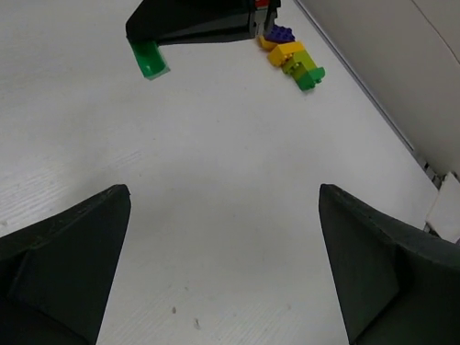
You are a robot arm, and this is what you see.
**Question:** For alignment with the small green plastic brick located at (152, 63), would you move the gripper left or right?
**Answer:** left

**Question:** From the tips of the fingers, how far forward along the approach axis is the small green plastic brick located at (152, 63)? No need to be exact.
**Answer:** 11 centimetres

